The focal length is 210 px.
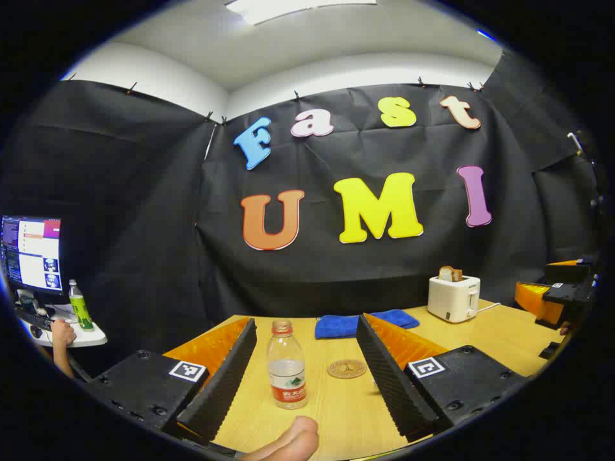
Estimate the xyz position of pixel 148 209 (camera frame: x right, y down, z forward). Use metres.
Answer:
(-0.662, -0.101, 0.651)

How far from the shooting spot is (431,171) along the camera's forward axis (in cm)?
70.3

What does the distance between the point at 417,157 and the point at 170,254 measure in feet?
3.762

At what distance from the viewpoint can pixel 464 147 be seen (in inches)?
24.14

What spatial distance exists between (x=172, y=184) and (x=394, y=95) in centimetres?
123.6

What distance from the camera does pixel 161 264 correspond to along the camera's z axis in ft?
2.171

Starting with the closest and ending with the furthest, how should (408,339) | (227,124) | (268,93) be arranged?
(408,339)
(227,124)
(268,93)

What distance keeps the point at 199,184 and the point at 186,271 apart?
49.9 centimetres

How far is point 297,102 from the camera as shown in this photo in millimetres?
961

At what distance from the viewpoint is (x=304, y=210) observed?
81.0 cm

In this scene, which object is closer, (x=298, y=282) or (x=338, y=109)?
(x=298, y=282)

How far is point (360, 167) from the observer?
2.556 feet

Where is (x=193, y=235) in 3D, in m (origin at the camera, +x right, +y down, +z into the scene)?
(-0.524, 0.024, 0.827)

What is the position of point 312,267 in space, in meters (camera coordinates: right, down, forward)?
(0.020, 0.159, 0.745)

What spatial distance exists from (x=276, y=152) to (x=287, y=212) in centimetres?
36.8

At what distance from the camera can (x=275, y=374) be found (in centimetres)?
20.5

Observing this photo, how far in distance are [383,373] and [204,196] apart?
1.018 m

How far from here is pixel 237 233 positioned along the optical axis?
83.7 centimetres

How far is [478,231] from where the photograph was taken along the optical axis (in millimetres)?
610

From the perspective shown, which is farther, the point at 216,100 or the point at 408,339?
the point at 216,100

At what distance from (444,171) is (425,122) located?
31.1 centimetres

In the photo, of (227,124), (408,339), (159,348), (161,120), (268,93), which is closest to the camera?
(408,339)

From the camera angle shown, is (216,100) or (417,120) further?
(216,100)
